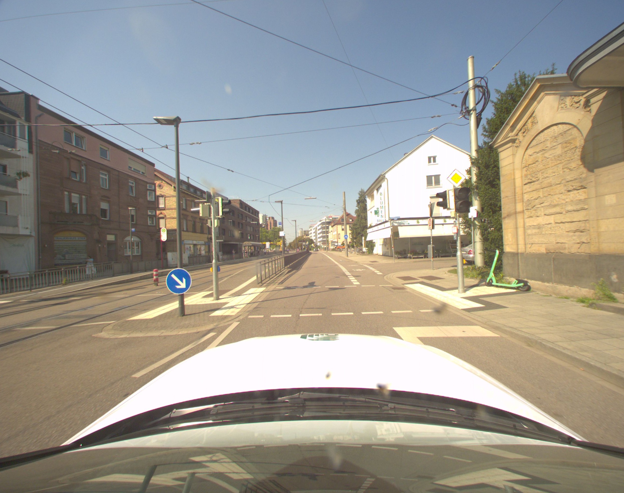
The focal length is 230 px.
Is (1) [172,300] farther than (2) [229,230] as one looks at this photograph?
No

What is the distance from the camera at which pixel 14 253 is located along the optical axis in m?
17.9

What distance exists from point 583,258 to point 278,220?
14080 millimetres

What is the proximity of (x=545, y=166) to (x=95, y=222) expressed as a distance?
3198cm

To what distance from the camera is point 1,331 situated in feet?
17.1

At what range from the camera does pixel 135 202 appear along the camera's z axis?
2995cm

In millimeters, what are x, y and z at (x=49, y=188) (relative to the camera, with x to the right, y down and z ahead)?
(-23338, -4886, 20458)

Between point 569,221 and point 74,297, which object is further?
point 74,297

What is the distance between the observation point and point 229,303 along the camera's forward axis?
256 inches

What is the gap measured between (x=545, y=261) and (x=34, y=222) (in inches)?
1262

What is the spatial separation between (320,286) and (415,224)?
533 inches

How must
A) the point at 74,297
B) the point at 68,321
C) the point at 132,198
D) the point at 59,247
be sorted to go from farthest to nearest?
the point at 132,198
the point at 59,247
the point at 74,297
the point at 68,321

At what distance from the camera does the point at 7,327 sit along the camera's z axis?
5638 mm

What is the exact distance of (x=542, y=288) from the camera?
6072mm

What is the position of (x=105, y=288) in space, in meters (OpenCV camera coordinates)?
(-10.72, 2.17, 11.88)

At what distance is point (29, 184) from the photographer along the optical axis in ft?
57.4

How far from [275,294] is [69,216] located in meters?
25.6

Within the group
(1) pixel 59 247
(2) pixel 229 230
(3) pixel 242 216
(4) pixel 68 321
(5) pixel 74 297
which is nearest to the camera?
(4) pixel 68 321

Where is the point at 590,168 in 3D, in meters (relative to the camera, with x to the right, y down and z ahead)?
(5.81, -1.59, 4.95)

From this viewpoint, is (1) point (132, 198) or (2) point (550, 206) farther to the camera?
(1) point (132, 198)

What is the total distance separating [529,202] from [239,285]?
10.2m

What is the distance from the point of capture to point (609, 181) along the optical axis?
4567 mm

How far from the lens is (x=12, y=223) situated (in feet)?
54.7
